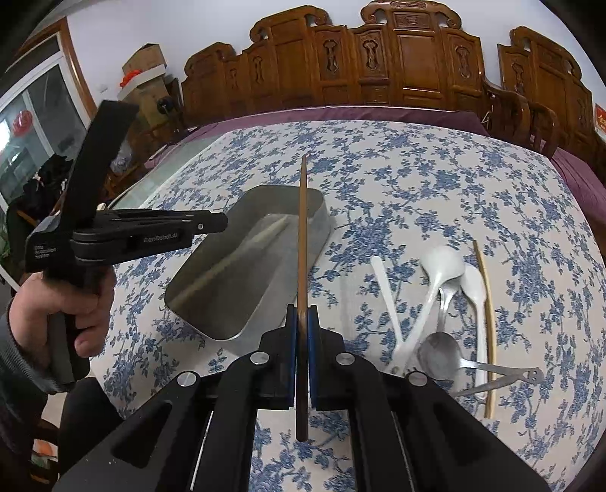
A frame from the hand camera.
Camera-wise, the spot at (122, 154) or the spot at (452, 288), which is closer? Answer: the spot at (452, 288)
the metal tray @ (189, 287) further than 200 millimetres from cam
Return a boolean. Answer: true
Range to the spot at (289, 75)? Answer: 1078 millimetres
